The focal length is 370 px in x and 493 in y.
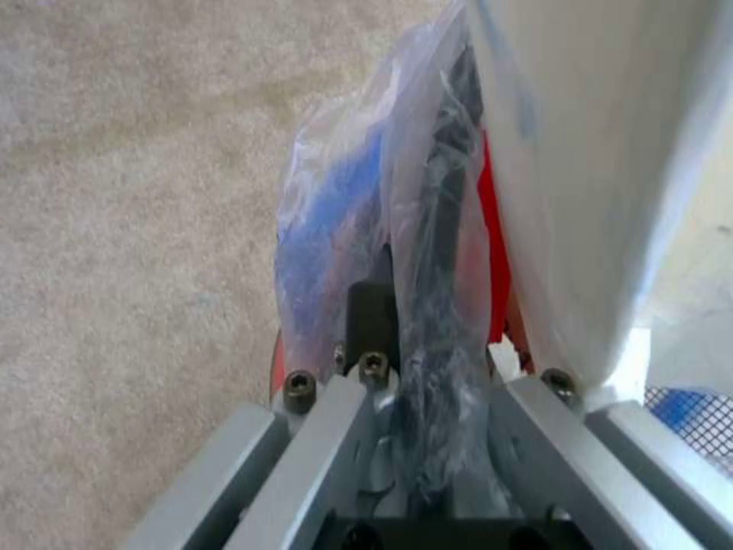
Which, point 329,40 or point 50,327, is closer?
point 50,327

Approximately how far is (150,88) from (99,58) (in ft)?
0.274

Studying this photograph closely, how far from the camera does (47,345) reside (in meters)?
0.403

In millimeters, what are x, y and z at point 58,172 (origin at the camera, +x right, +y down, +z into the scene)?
(-404, -99, 487)

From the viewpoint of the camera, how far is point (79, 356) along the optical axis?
41.0 centimetres

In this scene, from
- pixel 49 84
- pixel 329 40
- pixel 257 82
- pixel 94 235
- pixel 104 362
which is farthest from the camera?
pixel 329 40

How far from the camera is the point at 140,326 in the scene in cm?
44.5

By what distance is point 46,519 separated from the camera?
350 millimetres

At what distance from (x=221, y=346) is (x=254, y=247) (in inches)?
4.89

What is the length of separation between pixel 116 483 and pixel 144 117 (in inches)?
15.78

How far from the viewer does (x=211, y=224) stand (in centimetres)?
53.6

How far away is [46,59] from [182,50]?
19.3cm

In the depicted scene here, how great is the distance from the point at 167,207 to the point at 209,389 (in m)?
0.210

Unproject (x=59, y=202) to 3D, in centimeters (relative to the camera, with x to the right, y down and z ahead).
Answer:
(-38.9, -6.7, 47.1)

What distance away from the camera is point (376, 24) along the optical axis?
0.929 metres

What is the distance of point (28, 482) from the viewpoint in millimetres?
354

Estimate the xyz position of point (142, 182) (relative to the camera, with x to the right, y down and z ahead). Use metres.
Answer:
(-0.315, -0.095, 0.524)

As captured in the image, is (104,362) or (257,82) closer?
(104,362)

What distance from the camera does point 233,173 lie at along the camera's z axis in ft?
1.926

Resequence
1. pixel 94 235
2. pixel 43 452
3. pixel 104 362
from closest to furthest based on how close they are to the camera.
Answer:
1. pixel 43 452
2. pixel 104 362
3. pixel 94 235

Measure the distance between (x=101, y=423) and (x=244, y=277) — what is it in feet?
0.674

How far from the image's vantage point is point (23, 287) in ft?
1.367
